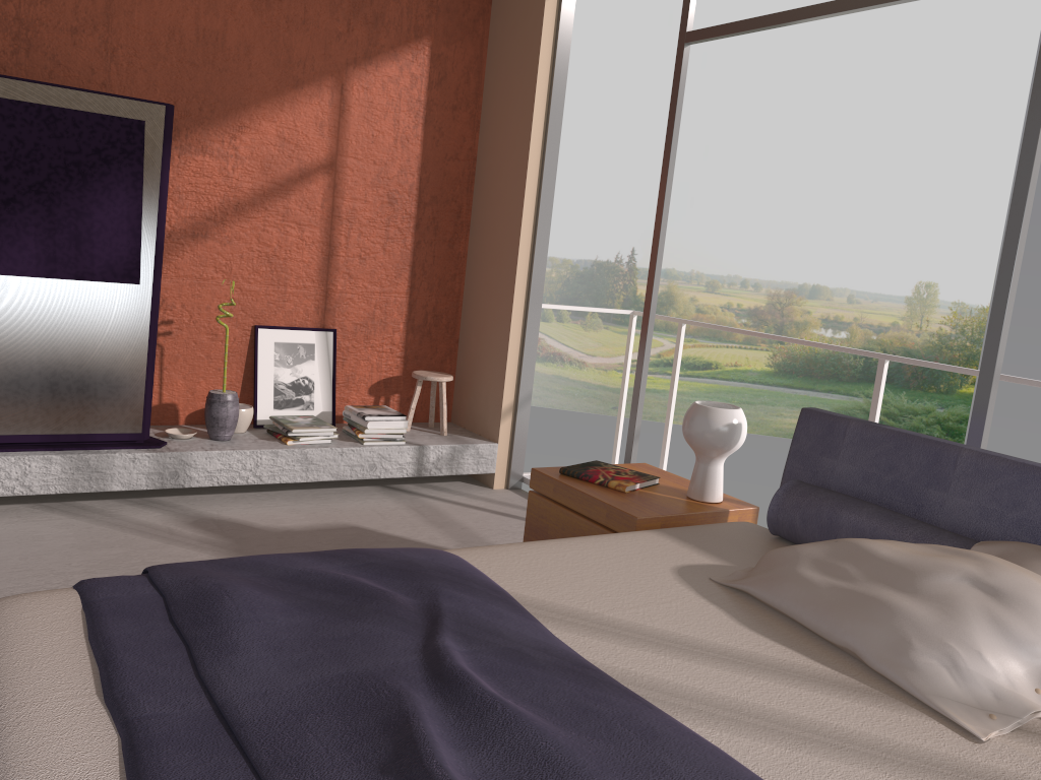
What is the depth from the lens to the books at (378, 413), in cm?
493.9
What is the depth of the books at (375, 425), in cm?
494.3
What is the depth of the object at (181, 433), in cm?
449.4
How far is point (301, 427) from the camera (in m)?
4.736
